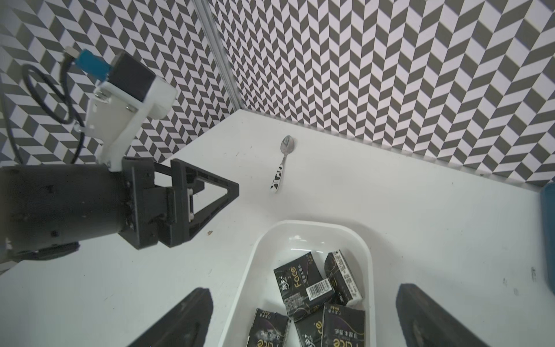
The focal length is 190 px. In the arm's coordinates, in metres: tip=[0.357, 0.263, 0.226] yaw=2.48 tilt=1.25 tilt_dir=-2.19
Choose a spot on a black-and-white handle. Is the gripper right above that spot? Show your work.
Black-and-white handle: pixel (277, 178)
Where the gripper would land: below the picture
Offset right in the picture ~ -0.053 m
Offset up in the picture ~ 0.283 m
Picture right, in the arm's axes = (cos(yaw), sin(yaw)) = (cos(2.48), sin(2.48)) = (-0.789, 0.614)
Picture up, in the arm's axes = (-sin(yaw), cos(yaw)) = (-0.614, -0.789)
Move = offset right * picture right + offset up * picture up = -0.053 * (-0.789, 0.614) + 0.283 * (-0.614, -0.789) = (-0.132, -0.256) m
Goal = tip + move = (0.357, 0.263) + (-0.132, -0.256) = (0.225, 0.007) m
Distance to move = sqrt((-0.132)**2 + (-0.256)**2) = 0.288 m
Lined up (within 0.02 m)? 0.288 >= 0.02, so no
